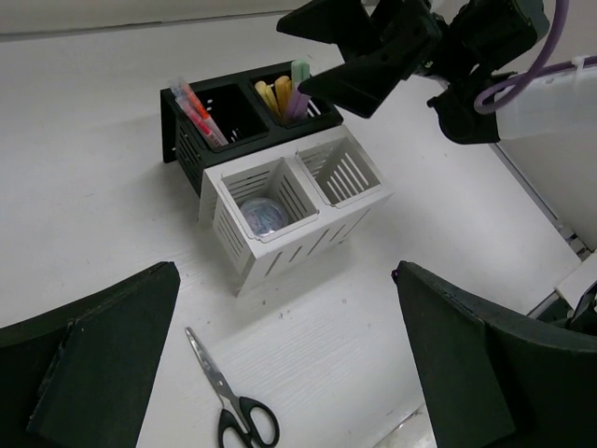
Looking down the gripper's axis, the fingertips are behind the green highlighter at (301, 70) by 34.0 centimetres.
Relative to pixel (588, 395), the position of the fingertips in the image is higher.
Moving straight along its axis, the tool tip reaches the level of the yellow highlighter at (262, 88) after 32.3 centimetres.
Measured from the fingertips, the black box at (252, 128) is 32.4 centimetres away.
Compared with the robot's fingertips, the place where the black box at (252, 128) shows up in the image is higher.
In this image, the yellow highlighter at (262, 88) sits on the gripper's left.
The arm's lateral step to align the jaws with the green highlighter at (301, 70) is 0.8 centimetres to the right.
